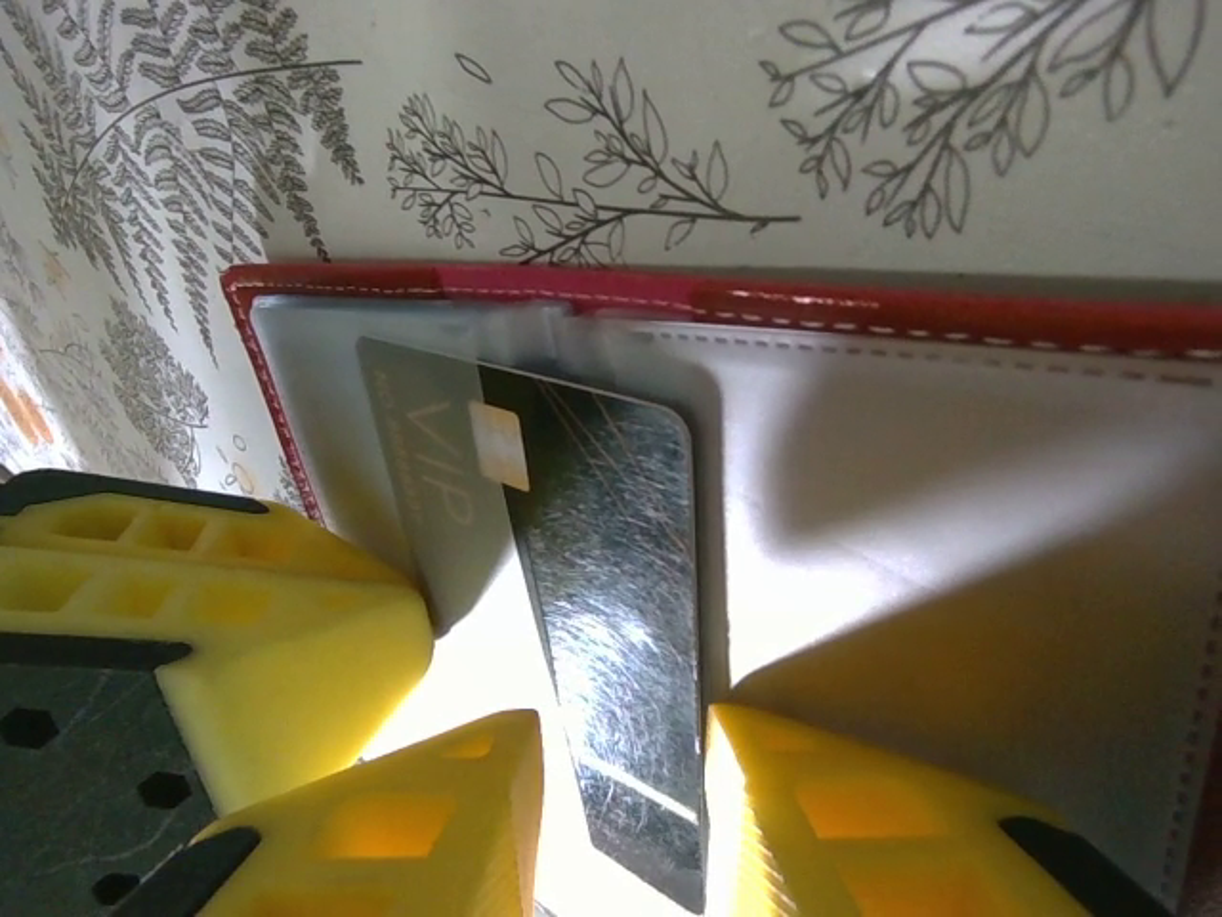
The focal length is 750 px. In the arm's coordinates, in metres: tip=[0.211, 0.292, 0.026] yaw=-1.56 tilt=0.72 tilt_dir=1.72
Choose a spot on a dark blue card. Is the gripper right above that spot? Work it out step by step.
Dark blue card: pixel (611, 574)
Spot straight below the gripper: (662, 706)
Offset right in the image ≈ -0.008 m
Offset up in the image ≈ 0.018 m
Image right, in the arm's axes = (cos(yaw), sin(yaw)) = (cos(-1.56), sin(-1.56)) = (0.011, -1.000)
Image up, in the arm's axes = (-sin(yaw), cos(yaw)) = (1.000, 0.011)
Move = offset right × image right + offset up × image up = -0.008 × (0.011, -1.000) + 0.018 × (1.000, 0.011) = (0.018, 0.008) m
Target = tip + move = (0.211, 0.292) + (0.018, 0.008) = (0.229, 0.300) m
Distance to move = √(0.018² + 0.008²) = 0.01970 m
Lined up (within 0.02 m)? 0.01970 < 0.02, so yes
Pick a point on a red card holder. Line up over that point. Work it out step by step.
Red card holder: pixel (955, 306)
Spot straight below the gripper: (662, 706)
Offset right in the image ≈ 0.024 m
Offset up in the image ≈ 0.058 m
Image right, in the arm's axes = (cos(yaw), sin(yaw)) = (cos(-1.56), sin(-1.56)) = (0.011, -1.000)
Image up, in the arm's axes = (-sin(yaw), cos(yaw)) = (1.000, 0.011)
Move = offset right × image right + offset up × image up = 0.024 × (0.011, -1.000) + 0.058 × (1.000, 0.011) = (0.058, -0.023) m
Target = tip + move = (0.211, 0.292) + (0.058, -0.023) = (0.269, 0.269) m
Distance to move = √(0.058² + (-0.023)²) = 0.062 m
Already lined up (within 0.02 m)? 0.062 ≥ 0.02, so no
